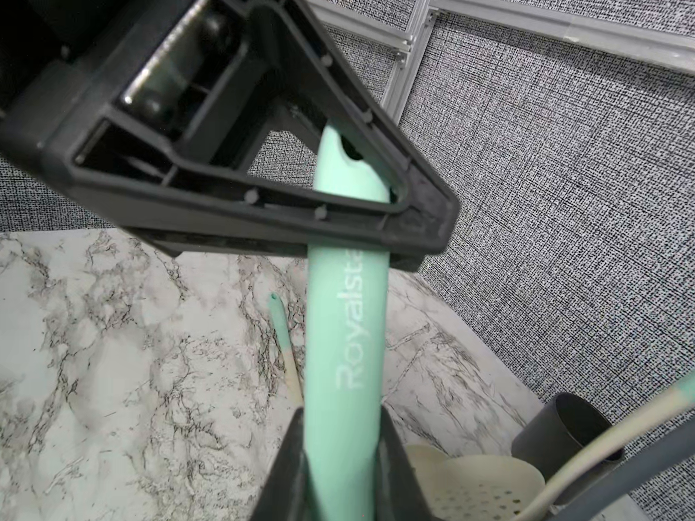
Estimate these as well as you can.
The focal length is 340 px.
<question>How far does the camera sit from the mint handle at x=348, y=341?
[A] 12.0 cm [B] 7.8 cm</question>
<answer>[B] 7.8 cm</answer>
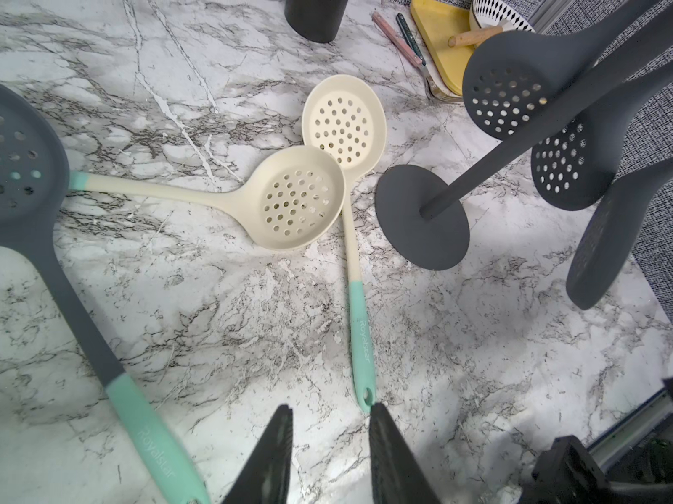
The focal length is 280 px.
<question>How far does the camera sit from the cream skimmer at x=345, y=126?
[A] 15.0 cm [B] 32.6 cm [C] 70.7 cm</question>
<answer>[B] 32.6 cm</answer>
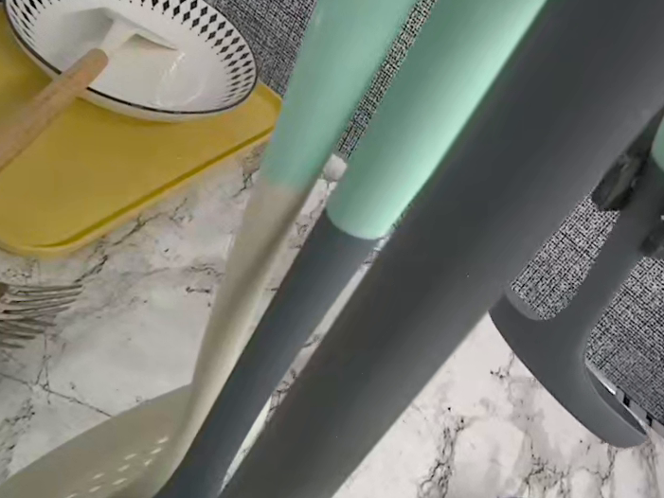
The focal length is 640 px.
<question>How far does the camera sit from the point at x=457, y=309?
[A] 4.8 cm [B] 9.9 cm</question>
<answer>[B] 9.9 cm</answer>
